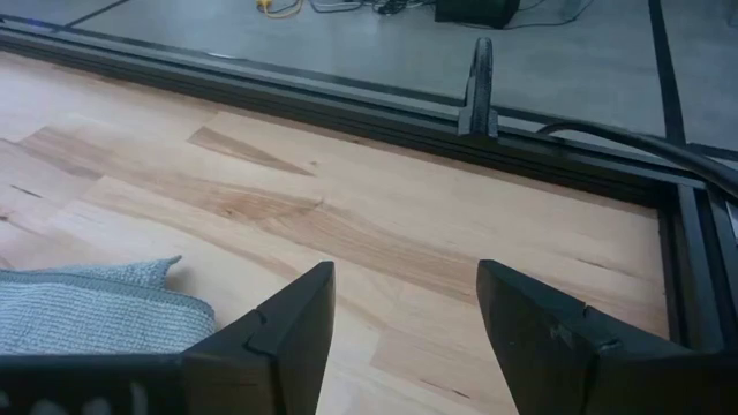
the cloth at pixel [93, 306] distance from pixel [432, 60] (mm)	2138
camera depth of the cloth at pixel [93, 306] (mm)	160
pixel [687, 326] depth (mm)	153
